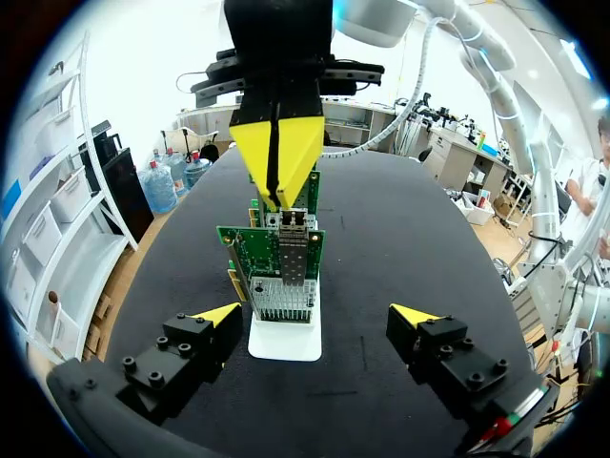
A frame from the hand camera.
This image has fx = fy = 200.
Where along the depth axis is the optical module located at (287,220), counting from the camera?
10.8 cm
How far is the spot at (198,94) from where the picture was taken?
10.9 cm
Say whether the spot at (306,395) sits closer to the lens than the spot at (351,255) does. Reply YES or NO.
YES
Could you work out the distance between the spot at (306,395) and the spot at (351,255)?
20.9 cm
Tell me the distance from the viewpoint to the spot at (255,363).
17.7 cm
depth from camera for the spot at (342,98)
221.2 cm
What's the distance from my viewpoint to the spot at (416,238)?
34.3 cm
